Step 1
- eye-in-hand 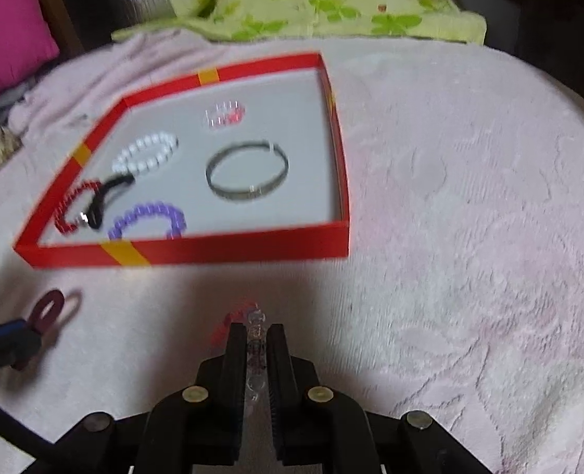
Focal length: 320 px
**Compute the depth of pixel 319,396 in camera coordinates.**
around 74 mm

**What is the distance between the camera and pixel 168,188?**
around 240 mm

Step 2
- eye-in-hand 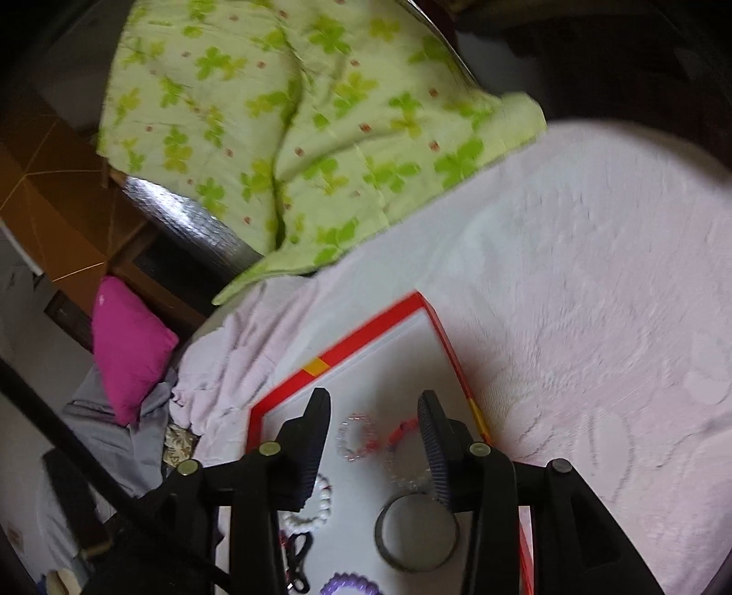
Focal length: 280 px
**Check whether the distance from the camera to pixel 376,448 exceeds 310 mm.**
no

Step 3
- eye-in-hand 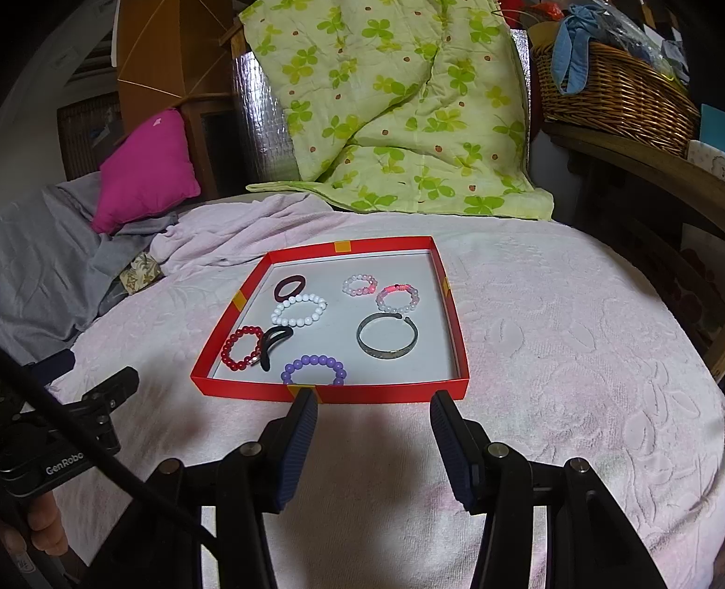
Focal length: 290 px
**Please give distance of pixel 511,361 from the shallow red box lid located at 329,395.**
around 180 mm

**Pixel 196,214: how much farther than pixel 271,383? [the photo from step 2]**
around 297 mm

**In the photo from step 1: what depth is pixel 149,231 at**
around 212 mm

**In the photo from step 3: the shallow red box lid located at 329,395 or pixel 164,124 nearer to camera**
the shallow red box lid located at 329,395

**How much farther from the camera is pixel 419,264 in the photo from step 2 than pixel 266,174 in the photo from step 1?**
93 mm

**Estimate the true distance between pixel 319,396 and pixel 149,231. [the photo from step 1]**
around 182 mm

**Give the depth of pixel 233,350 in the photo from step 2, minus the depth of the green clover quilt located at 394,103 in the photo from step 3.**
-290 mm

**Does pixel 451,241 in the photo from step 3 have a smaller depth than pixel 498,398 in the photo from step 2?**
no

